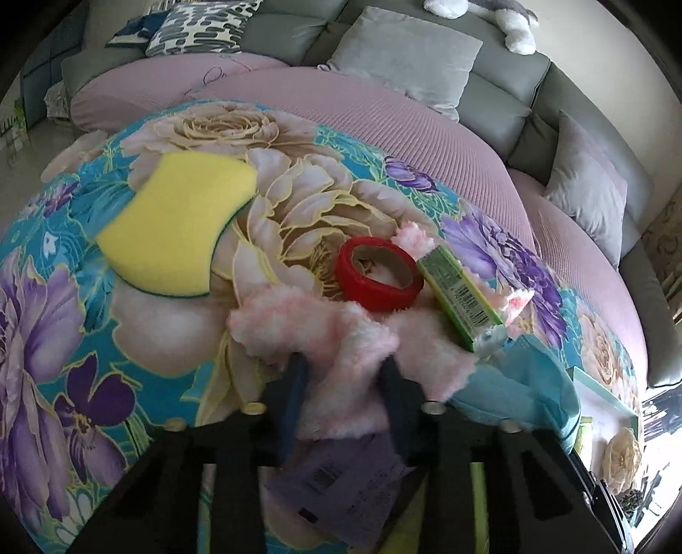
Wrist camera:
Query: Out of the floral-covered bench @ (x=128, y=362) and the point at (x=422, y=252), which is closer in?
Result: The floral-covered bench @ (x=128, y=362)
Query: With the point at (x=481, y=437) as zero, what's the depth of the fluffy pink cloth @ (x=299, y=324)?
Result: Approx. 5.8 centimetres
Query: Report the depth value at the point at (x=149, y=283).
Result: Approx. 11.3 centimetres
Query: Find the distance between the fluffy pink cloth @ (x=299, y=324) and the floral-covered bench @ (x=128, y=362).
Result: Approx. 9.7 centimetres
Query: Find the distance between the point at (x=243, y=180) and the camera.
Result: Approx. 14.5 centimetres
